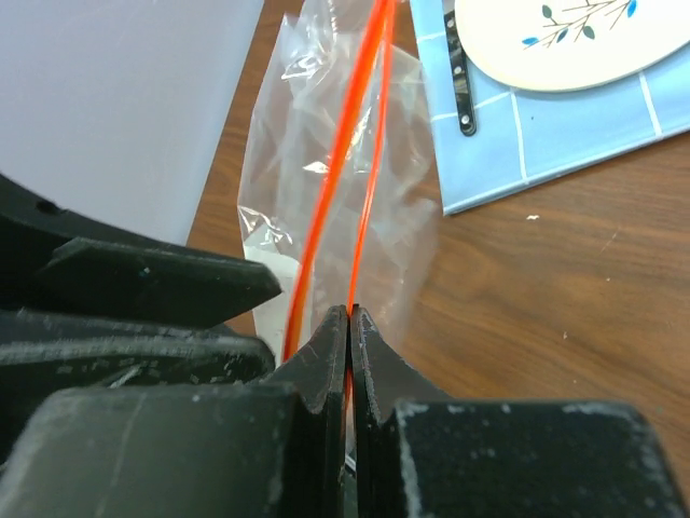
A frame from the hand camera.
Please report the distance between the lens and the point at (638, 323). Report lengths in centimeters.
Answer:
Roughly 26.3 centimeters from the viewpoint.
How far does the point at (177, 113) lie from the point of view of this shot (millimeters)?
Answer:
It's 575 millimeters away.
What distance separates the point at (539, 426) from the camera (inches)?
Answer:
Around 1.3 inches.
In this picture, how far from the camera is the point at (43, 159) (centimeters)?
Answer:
Somewhere near 48.7 centimeters.
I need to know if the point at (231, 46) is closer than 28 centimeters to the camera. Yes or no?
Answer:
no
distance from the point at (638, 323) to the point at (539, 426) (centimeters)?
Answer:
About 28.5 centimeters apart.
